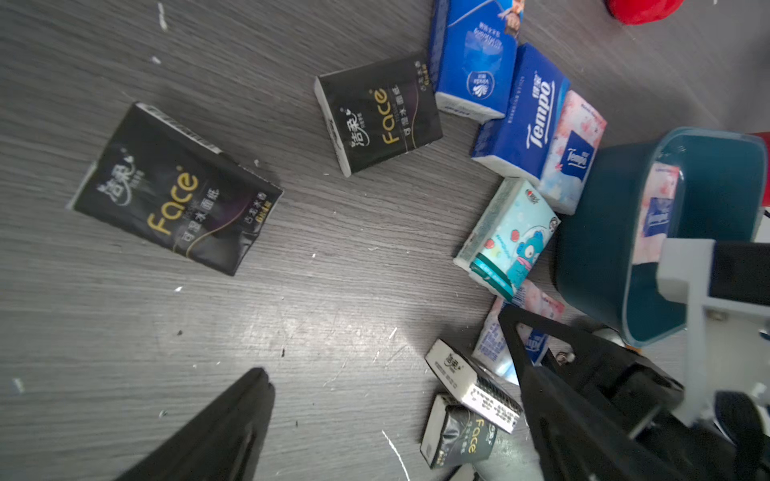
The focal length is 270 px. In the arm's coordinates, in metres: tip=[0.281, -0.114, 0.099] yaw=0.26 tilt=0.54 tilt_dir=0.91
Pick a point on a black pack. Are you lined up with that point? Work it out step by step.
Black pack: at (164, 186)
Spot straight below the gripper: (333, 298)
Error right in the picture ≈ -0.073 m
Error up in the picture ≈ 0.067 m
Picture right, in the arm's axes = (cos(yaw), sin(yaw)) = (cos(0.26), sin(0.26)) = (0.966, 0.257)
Picture up, in the arm's axes = (-sin(yaw), cos(yaw)) = (-0.257, 0.966)
Move = error right × picture right + error up × picture up = -0.073 × (0.966, 0.257) + 0.067 × (-0.257, 0.966) = (-0.088, 0.046) m
New position = tip + move = (0.281, -0.114) + (-0.088, 0.046) = (0.193, -0.068) m
Length of the move = √((-0.088)² + 0.046²) = 0.099 m
Lined up (within 0.02 m)? 0.099 ≥ 0.02, so no
